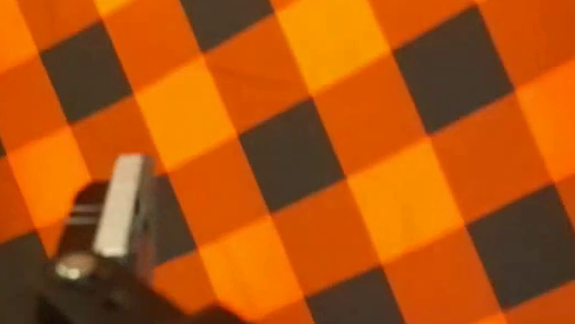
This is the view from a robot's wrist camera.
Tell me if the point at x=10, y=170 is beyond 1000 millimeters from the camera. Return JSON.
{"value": false}

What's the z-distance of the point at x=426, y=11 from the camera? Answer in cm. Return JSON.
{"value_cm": 35.6}

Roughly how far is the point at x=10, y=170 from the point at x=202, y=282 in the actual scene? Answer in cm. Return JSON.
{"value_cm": 12.0}

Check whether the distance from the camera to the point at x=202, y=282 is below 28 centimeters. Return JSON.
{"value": false}

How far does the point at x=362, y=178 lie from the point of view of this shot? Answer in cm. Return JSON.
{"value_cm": 37.7}

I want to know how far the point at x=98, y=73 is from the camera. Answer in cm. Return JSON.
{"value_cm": 40.2}

